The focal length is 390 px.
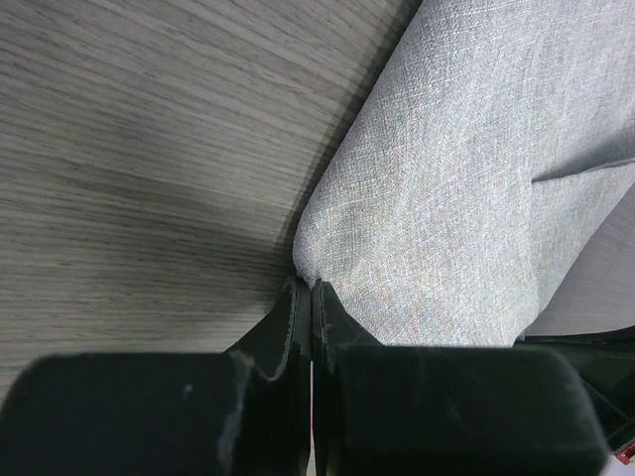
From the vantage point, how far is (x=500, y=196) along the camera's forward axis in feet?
0.675

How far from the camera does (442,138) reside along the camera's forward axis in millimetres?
159

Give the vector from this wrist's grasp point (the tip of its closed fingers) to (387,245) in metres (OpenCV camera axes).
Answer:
(0.033, -0.016, 0.018)

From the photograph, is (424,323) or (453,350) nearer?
(453,350)

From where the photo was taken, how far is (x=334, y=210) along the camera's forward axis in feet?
0.469

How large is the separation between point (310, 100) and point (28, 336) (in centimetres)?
10.7

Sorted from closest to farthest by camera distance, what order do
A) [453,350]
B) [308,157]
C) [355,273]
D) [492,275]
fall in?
[453,350]
[308,157]
[355,273]
[492,275]

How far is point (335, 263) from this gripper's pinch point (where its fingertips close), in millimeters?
14

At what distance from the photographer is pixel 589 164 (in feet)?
0.831

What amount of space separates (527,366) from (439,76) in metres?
0.132

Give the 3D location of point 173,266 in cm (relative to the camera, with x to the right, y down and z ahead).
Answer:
(-4.5, 0.8, 12.2)

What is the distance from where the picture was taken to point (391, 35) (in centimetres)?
13.6

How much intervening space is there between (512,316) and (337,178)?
172 millimetres

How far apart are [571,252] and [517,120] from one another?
0.130 meters

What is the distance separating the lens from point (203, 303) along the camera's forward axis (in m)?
0.133

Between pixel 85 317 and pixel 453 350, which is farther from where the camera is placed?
pixel 85 317

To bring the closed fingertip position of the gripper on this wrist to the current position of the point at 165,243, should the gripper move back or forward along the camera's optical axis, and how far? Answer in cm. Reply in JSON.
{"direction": "back", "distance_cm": 3.2}

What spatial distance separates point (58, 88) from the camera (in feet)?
0.290

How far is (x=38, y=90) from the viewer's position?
0.087 metres

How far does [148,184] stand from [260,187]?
3.5cm

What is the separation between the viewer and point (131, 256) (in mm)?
113

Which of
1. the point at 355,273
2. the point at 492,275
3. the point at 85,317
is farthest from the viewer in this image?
the point at 492,275

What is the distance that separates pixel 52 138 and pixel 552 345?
30.8 centimetres

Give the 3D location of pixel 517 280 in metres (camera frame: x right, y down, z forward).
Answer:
(0.123, 0.025, 0.240)

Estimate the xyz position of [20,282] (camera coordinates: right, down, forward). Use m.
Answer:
(-0.076, 0.011, 0.099)

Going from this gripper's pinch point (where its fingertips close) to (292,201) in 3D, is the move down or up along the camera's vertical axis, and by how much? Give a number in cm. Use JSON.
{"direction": "up", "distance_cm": 3.2}

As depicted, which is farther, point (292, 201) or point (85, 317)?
point (292, 201)
